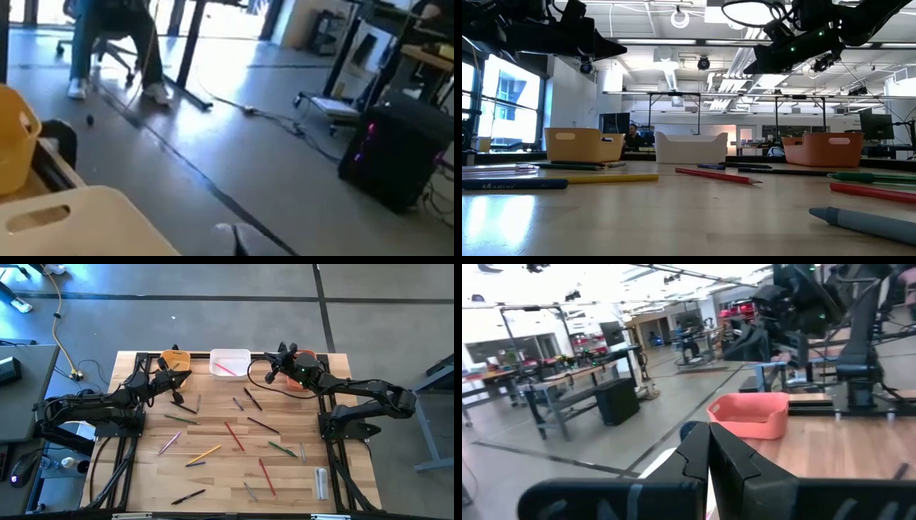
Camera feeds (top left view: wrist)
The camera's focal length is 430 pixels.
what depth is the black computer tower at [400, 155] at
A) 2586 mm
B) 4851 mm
A

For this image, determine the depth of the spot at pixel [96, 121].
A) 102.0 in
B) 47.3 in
A

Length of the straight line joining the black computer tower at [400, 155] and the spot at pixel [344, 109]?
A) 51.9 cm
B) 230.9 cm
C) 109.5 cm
C

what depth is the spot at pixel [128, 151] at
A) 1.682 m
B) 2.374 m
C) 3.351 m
B

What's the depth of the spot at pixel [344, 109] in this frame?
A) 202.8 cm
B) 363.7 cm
B

